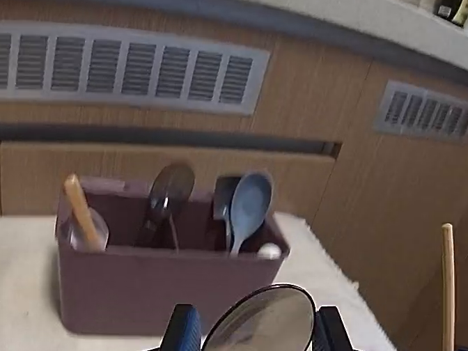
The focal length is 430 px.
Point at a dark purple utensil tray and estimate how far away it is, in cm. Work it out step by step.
Position in the image: (126, 290)
Endpoints: (58, 255), (282, 261)
Size in pixels = √((282 − 58)² + (261 − 255)²) = 224 px
Actual size ≈ 17.6 cm
Distance from the camera = focal length × actual size / size in pixels = 430 × 17.6 / 224 = 33.8 cm
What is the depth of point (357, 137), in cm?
59.7
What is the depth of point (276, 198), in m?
0.595
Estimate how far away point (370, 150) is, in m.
0.621
